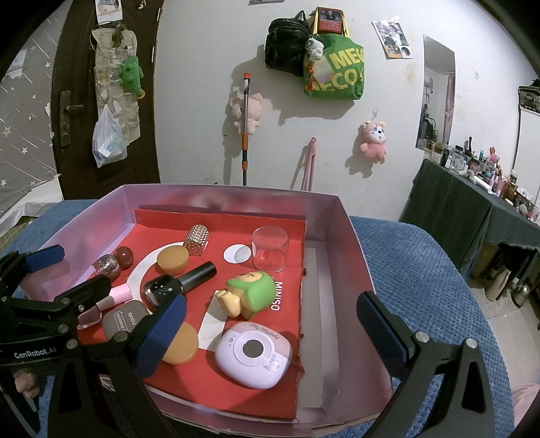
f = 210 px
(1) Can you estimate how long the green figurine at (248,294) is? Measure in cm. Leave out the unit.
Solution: 4.6
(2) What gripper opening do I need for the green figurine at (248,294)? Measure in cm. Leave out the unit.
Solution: 3.2
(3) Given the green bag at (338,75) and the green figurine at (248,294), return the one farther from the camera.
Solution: green bag
